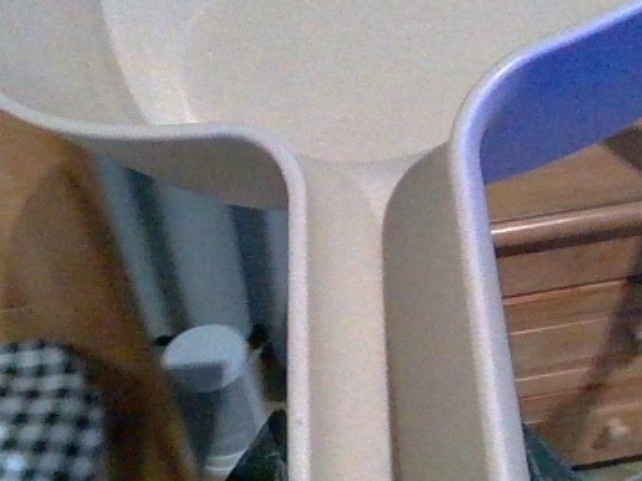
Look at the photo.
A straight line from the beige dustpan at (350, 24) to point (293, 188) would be 12.3 centimeters long.
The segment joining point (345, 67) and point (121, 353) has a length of 42.6 centimeters.
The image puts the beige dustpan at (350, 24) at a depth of 21.3 centimeters.
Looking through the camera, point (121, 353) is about 57.3 centimeters away.
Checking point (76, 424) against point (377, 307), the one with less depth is point (377, 307).
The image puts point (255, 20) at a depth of 22.8 centimeters.
